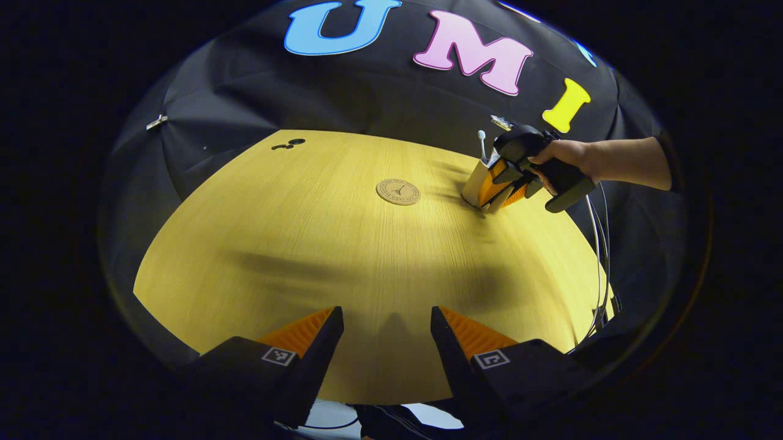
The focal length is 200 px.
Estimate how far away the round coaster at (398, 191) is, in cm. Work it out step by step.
Real size ≈ 9.0 cm
Edges: (376, 186), (419, 197)
Size in the image = √((419 − 376)² + (197 − 186)²) = 44 px
Depth = focal length × real size / size in the image = 200 × 9.0 / 44 = 40.9 cm
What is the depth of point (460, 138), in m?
0.58
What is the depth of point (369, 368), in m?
0.14
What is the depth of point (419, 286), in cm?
23.6
